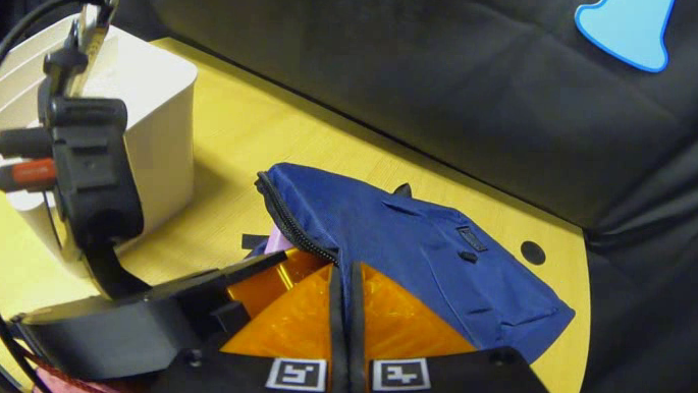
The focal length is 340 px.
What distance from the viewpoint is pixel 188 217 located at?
367 mm

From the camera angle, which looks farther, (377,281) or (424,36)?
(424,36)

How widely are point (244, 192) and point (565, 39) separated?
1.521 ft

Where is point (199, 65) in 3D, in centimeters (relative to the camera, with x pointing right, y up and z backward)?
(-33.1, 30.9, -60.2)

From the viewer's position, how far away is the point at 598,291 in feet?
1.696

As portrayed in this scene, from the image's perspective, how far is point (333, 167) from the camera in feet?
1.622

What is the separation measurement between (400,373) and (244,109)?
0.558 metres

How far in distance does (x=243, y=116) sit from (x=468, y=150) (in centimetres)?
38.2

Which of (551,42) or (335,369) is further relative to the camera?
(551,42)

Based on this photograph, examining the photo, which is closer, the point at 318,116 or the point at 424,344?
the point at 424,344

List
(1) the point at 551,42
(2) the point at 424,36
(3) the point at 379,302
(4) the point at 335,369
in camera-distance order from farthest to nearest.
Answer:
1. (2) the point at 424,36
2. (1) the point at 551,42
3. (3) the point at 379,302
4. (4) the point at 335,369

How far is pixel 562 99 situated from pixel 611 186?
7.77 inches

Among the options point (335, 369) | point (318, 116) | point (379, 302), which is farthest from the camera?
point (318, 116)

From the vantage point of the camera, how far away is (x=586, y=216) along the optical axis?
464mm

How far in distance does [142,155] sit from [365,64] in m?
0.343

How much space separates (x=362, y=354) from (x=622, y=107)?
0.440 m

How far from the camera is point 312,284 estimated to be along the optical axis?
0.132m

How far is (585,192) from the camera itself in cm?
42.8

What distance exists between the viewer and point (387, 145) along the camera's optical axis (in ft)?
1.869

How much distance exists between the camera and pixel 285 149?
0.496m

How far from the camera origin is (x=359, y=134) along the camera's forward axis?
0.569 metres

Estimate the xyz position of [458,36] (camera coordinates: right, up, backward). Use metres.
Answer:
(0.140, 0.223, -0.347)

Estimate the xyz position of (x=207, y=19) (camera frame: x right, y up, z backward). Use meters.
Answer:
(-0.278, 0.370, -0.494)
